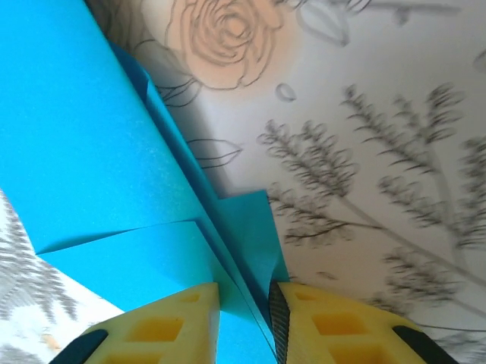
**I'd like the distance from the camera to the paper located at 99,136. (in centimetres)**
8.6 cm

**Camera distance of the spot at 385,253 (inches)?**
2.9 in

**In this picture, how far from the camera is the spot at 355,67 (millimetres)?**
61 mm

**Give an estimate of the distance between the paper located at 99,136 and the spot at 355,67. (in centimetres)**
7.1 cm

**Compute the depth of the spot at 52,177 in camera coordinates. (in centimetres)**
10.1 cm

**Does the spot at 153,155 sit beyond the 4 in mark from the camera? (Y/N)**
N

